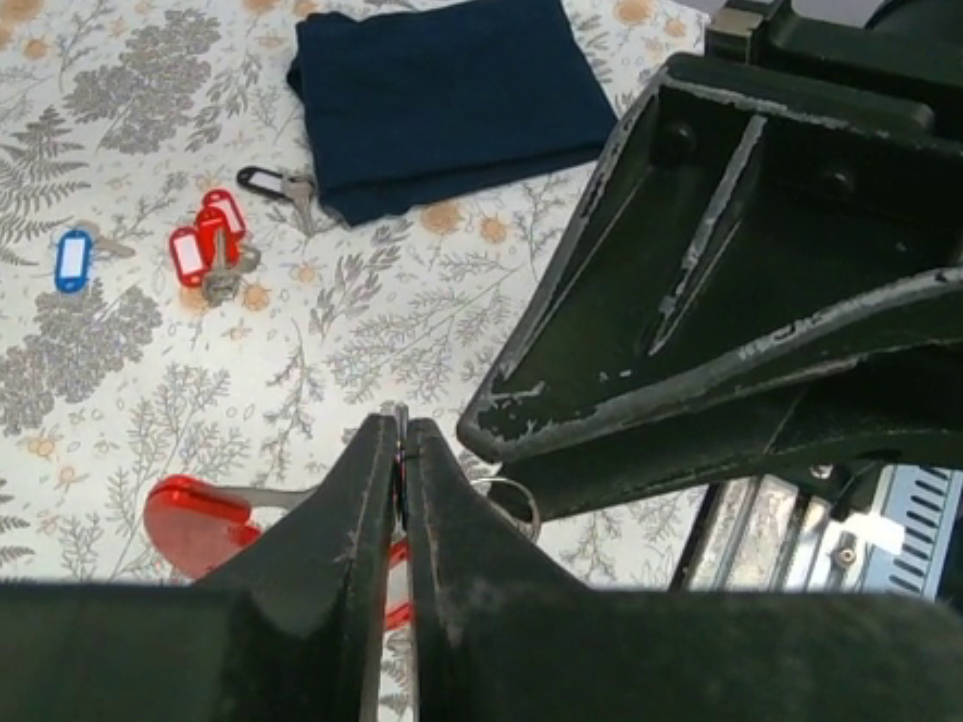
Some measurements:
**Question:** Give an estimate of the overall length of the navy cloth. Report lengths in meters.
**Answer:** 0.222 m

